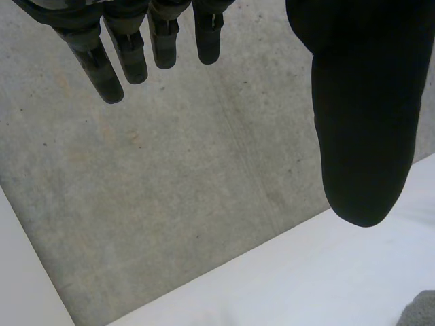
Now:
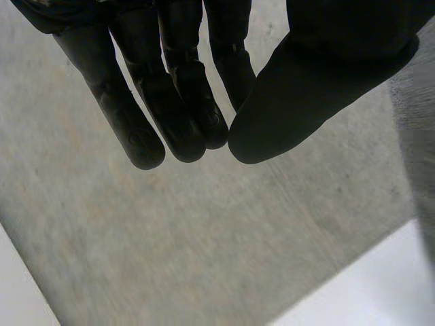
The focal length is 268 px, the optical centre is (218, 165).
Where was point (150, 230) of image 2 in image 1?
[124, 179]
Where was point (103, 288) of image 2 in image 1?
[75, 223]
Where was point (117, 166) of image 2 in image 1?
[101, 117]
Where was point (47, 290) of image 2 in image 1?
[23, 218]
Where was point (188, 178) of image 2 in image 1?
[164, 139]
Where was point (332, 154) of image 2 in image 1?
[289, 140]
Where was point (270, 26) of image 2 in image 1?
[260, 15]
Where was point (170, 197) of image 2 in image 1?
[146, 153]
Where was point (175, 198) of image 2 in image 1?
[150, 155]
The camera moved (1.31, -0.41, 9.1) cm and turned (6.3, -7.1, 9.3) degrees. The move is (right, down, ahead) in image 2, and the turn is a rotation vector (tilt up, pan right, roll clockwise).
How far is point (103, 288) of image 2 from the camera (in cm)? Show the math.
In image 1: (75, 223)
Lens distortion: small
Without the rotation = (75, 223) rotated by (-6.3, 7.1, -9.3) degrees = (124, 270)
Shift in x = 124 - 103 = 21 px
Pixels from centre = 124 - 218 = -94 px
Depth = (focal length * move right - pixels from centre * move ahead) / shift = (268 * 1.31 - (-94) * 9.1) / 21 = (351.08 - (-855.4)) / 21 = 1206.48 / 21 = 57.5 cm
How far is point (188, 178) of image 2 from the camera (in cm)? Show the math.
In image 1: (164, 139)
Lens distortion: small
Without the rotation = (164, 139) rotated by (-6.3, 7.1, -9.3) degrees = (197, 175)
Shift in x = 197 - 188 = 9 px, too small to triangulate
Estimated depth ≈ 60.2 cm
